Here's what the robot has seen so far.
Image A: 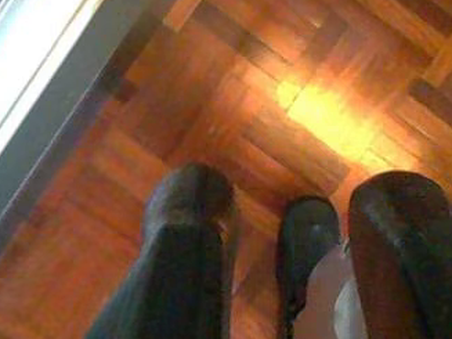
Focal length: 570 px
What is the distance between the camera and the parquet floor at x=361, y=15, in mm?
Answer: 622mm.
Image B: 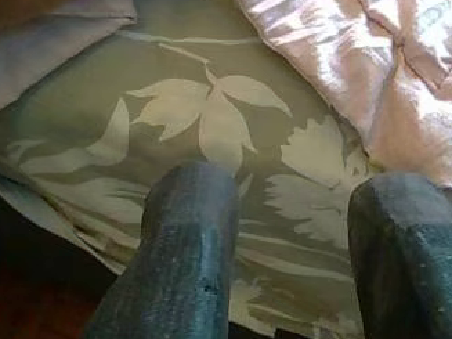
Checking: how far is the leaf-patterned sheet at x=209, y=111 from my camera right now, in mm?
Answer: 304mm.
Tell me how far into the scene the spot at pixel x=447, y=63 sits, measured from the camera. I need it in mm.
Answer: 272mm.
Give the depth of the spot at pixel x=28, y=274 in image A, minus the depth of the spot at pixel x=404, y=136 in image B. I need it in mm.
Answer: 380mm.
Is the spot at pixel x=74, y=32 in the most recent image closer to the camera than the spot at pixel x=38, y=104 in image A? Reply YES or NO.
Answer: YES.
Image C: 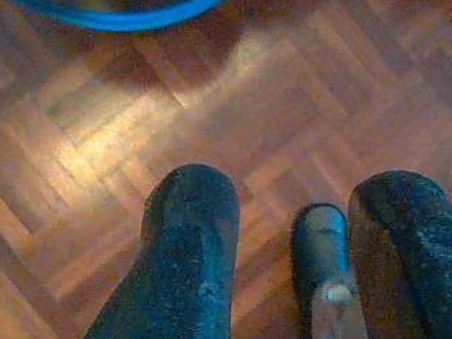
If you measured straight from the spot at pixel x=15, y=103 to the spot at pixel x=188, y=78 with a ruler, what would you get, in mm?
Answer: 198mm.
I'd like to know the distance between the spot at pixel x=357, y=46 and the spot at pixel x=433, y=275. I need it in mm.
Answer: 608mm.
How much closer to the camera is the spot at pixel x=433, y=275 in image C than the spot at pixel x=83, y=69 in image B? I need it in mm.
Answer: 244mm.
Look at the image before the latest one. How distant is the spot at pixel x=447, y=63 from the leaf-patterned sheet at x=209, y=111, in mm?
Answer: 124mm.
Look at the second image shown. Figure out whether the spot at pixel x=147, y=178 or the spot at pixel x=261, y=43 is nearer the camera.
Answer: The spot at pixel x=261, y=43.
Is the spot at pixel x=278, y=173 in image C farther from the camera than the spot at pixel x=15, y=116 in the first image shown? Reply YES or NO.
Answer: YES.
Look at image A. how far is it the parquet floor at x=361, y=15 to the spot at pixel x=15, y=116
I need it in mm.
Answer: 379mm.
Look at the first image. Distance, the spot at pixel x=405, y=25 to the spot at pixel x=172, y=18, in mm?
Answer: 263mm.
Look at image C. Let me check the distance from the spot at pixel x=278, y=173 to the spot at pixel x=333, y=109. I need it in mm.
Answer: 97mm.
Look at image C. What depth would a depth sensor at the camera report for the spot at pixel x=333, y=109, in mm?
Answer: 643mm.
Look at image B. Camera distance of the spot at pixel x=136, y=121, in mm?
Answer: 314mm.
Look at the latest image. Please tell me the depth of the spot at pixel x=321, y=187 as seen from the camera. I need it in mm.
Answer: 645mm.
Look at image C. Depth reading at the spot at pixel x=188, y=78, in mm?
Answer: 644mm.
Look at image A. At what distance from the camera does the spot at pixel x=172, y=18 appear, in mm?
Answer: 635mm.
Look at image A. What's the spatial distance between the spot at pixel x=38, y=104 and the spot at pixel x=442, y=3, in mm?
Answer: 447mm.
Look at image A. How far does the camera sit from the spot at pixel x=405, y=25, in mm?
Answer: 620mm.
